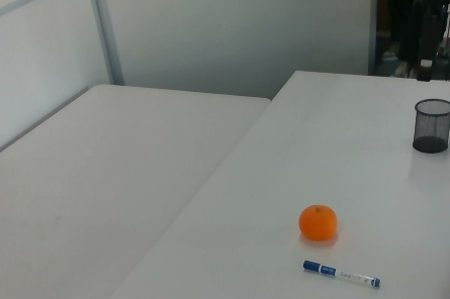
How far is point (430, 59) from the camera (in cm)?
94.9
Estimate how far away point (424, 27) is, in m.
0.92
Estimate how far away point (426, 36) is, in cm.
92.2
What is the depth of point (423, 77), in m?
0.97
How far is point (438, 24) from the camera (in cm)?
91.0
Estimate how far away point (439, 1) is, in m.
0.92
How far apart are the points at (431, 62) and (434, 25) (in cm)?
6.3
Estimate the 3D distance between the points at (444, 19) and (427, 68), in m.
0.08
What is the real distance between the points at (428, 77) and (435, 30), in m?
0.08
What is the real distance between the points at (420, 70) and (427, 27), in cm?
7.0
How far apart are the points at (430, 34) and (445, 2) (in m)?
0.05
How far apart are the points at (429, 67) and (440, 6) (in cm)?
8.9
